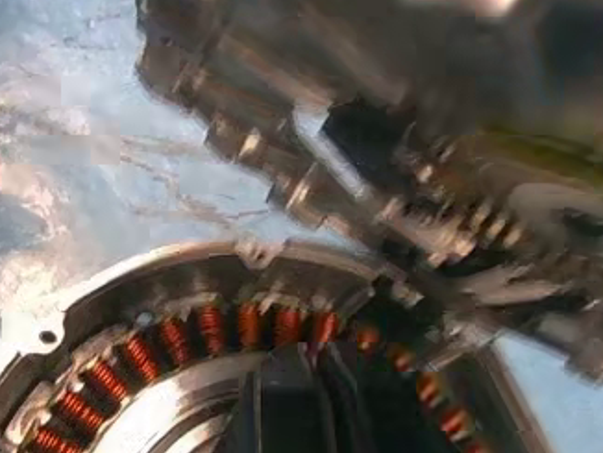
[request] Which one is more distant from the lens: the surface at (513,302) or the surface at (332,322)?
[reply] The surface at (332,322).
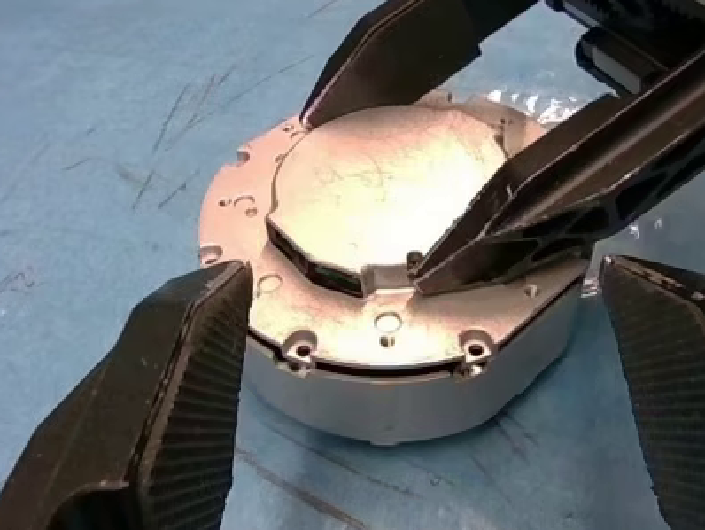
[request] Which one is more distant from the lens: the surface at (190,491) or the surface at (349,218)?
[reply] The surface at (349,218).
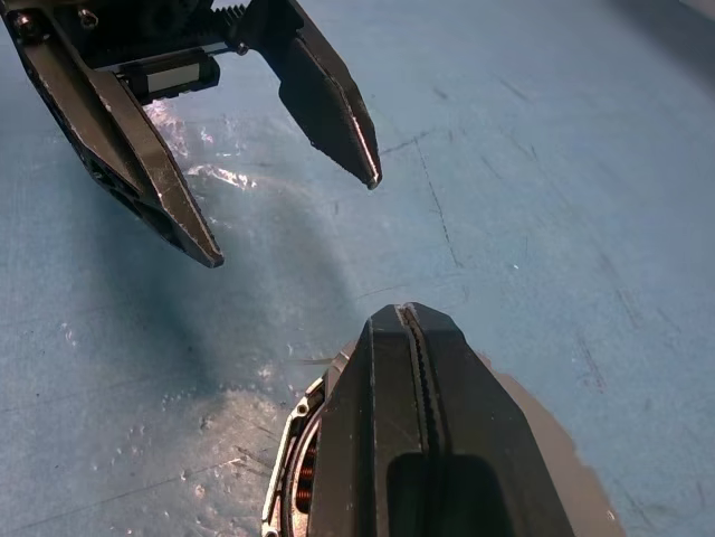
[request] Which one is more distant from the lens: the surface at (255,149) or the surface at (663,170)?
[reply] The surface at (663,170).
